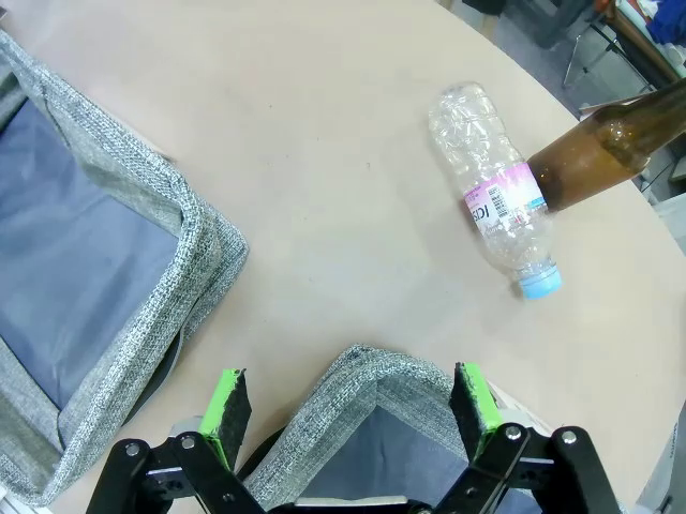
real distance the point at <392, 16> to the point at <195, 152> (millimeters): 227
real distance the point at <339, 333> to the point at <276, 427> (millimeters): 81
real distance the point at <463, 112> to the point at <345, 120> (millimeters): 100
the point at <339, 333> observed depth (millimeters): 268
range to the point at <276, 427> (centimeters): 25.1
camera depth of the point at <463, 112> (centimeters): 29.6
